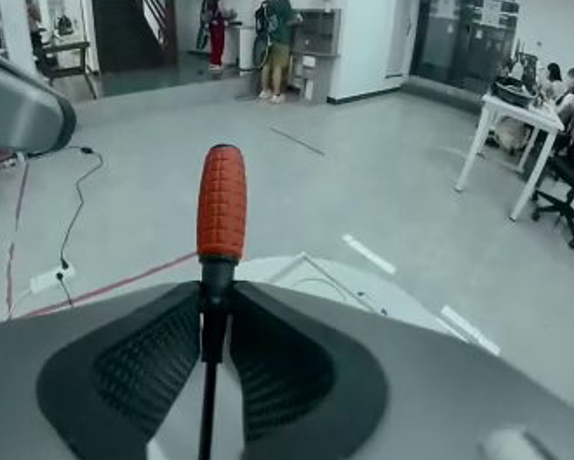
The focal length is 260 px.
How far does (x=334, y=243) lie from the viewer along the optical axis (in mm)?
1530

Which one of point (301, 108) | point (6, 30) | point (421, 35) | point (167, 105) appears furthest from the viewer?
point (421, 35)

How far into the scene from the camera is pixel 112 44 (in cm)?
298.6

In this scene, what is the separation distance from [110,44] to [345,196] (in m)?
4.45

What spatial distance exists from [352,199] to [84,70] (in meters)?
3.08

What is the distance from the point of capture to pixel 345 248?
1.51 meters

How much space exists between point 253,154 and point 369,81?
2.68 meters

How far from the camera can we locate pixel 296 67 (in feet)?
9.98

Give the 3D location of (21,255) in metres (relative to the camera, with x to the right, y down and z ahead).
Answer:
(-1.385, 0.246, 1.010)

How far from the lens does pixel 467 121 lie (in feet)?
11.40

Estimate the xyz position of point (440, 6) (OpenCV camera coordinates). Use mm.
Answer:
(2993, -3576, 3386)

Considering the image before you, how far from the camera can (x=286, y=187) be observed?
1851 millimetres

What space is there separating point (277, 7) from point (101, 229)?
3034mm

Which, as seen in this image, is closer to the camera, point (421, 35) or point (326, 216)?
point (326, 216)

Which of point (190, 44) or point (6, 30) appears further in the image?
point (190, 44)

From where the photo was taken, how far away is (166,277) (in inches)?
45.80

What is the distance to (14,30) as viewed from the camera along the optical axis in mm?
1048

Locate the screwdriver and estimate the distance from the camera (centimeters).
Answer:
[220, 204], 11.4 centimeters
